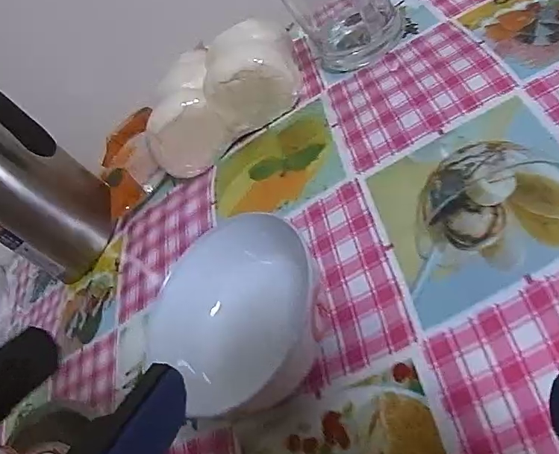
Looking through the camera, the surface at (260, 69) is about 14.2 inches away.
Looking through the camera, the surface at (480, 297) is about 8.1 inches away.
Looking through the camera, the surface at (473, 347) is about 7.6 inches away.
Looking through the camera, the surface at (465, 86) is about 11.1 inches away.
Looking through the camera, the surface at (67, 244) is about 18.2 inches away.
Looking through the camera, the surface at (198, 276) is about 10.8 inches away.
